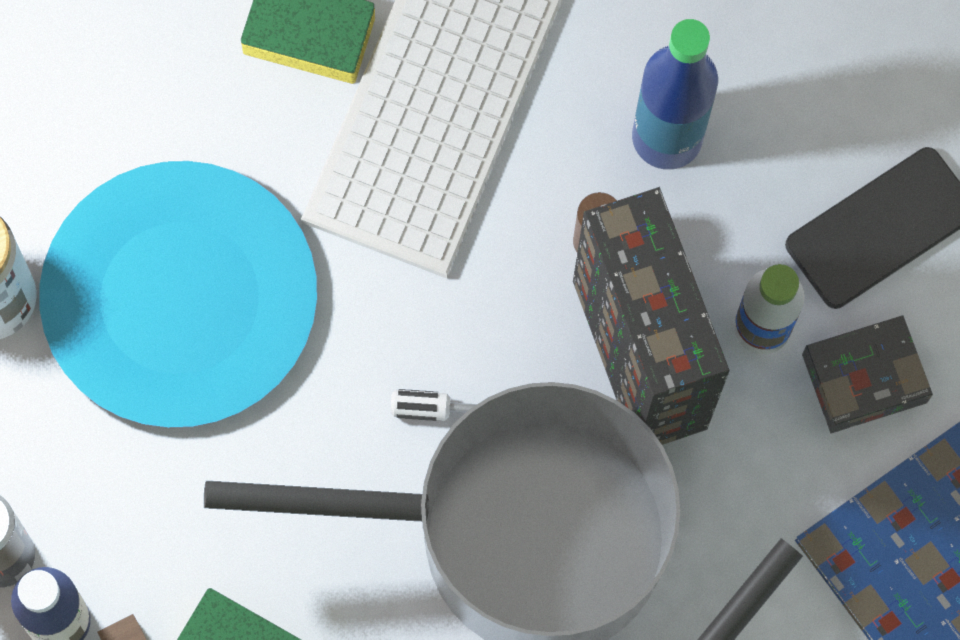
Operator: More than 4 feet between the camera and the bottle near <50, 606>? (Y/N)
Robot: Y
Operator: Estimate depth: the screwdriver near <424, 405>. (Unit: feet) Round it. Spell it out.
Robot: eight feet
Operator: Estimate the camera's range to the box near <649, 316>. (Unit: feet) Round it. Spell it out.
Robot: eight feet
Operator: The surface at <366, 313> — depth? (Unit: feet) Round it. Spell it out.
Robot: eight feet
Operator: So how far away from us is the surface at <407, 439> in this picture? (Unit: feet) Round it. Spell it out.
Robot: eight feet
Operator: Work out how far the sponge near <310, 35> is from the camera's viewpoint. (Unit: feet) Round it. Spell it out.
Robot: eight feet
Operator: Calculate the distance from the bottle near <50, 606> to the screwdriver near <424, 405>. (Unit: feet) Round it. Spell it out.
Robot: one foot
